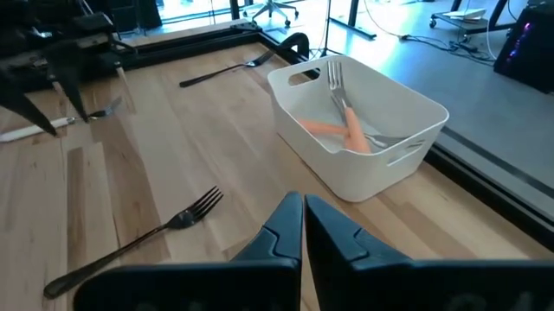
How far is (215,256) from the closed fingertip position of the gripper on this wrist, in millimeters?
195

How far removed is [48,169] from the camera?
1.176 feet

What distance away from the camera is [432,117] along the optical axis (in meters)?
0.32

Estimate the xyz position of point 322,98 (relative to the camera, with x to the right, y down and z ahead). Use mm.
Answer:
(62, -89, 432)

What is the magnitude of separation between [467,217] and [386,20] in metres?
3.65

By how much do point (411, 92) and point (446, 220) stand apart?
15.3cm

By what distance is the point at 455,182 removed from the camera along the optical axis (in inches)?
13.20

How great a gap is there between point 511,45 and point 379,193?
110.94 inches

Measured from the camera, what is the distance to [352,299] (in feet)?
0.18

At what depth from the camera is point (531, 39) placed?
2.16m

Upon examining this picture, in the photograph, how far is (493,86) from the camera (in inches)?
87.20

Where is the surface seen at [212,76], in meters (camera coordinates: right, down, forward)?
(-0.135, -0.154, 0.545)

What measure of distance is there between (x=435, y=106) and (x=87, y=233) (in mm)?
399

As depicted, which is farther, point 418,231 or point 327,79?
point 327,79

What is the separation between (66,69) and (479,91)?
2.61 m

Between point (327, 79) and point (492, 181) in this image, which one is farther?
point (327, 79)

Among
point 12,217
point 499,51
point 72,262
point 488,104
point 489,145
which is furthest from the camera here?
point 499,51

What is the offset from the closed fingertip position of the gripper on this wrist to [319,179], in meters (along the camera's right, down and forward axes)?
(0.035, 0.010, 0.233)

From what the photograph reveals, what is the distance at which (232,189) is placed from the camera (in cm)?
33.3

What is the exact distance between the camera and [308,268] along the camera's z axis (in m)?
0.09

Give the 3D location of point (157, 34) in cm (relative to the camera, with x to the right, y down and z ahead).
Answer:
(-30.6, -29.8, 68.8)

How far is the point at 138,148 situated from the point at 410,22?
3.72 meters

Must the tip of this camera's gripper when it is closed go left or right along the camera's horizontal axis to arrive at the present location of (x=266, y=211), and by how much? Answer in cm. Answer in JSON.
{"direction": "left", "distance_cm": 2.8}

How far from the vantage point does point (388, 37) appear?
3.02 m

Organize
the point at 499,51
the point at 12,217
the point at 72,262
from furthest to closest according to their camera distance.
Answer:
the point at 499,51
the point at 12,217
the point at 72,262

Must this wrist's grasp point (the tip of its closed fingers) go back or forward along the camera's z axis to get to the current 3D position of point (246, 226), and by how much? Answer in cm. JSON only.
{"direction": "forward", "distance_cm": 18.5}

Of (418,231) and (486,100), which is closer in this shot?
(418,231)
